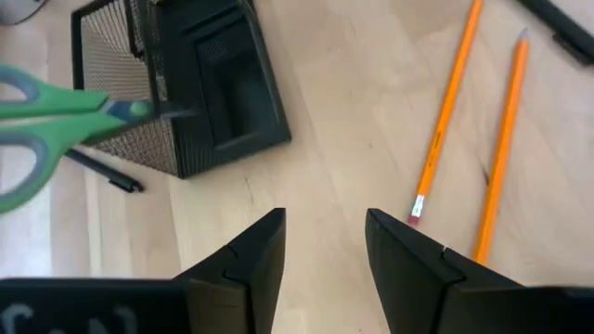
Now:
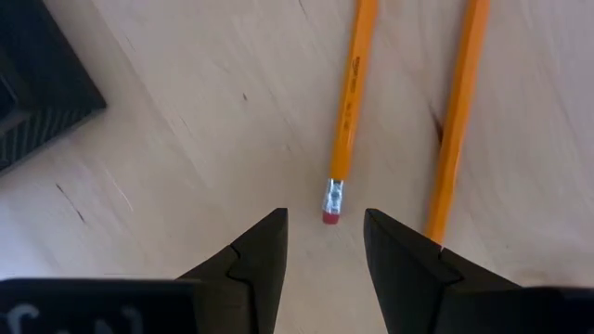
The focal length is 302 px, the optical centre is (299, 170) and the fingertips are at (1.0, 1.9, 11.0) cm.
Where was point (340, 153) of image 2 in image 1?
[424, 180]
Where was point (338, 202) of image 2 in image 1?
[419, 209]
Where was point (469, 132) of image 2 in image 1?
[506, 182]
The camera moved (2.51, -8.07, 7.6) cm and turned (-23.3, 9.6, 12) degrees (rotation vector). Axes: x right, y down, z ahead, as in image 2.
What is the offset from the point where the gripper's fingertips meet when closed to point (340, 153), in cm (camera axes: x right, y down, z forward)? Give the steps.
Same point in image 1: (424, 180)
Lens distortion: small
Without the rotation = (424, 180) rotated by (23.3, -9.6, -12) degrees = (362, 32)
Shift in y = 32 - 153 = -121 px
Pixels from centre = 32 - 170 = -138 px
Depth = (focal length * move down - pixels from centre * move ahead) / shift = (302 * (-8.07) - (-138) * 7.6) / (-121) = (-2437.14 - (-1048.8)) / (-121) = -1388.34 / (-121) = 11.5 cm
Right of the camera = (x - centre x) * depth / focal length = (340 - 299) * 11.5 / 302 = 1.6 cm
Down from the camera = (y - centre y) * depth / focal length = (153 - 170) * 11.5 / 302 = -0.6 cm
From the fingertips = (right, down, depth) - fingertips = (1.6, -0.6, 11.5) - (1.0, 1.9, 11.0) = (0.6, -2.5, 0.5) cm
Would closing now pinch that exact spot? no
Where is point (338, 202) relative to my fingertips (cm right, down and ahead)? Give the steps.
Same point in image 1: (419, 209)
Lens distortion: small
Without the rotation = (419, 209) rotated by (23.3, -9.6, -12) degrees = (360, 65)
Shift in y = 65 - 202 = -137 px
Pixels from centre = 65 - 170 = -105 px
Depth = (focal length * move down - pixels from centre * move ahead) / shift = (302 * (-8.07) - (-105) * 7.6) / (-137) = (-2437.14 - (-798)) / (-137) = -1639.14 / (-137) = 12.0 cm
Right of the camera = (x - centre x) * depth / focal length = (338 - 299) * 12.0 / 302 = 1.5 cm
Down from the camera = (y - centre y) * depth / focal length = (202 - 170) * 12.0 / 302 = 1.3 cm
From the fingertips = (right, down, depth) - fingertips = (1.5, 1.3, 12.0) - (1.0, 1.9, 11.0) = (0.5, -0.6, 1.0) cm
Would closing now pinch that exact spot? maybe
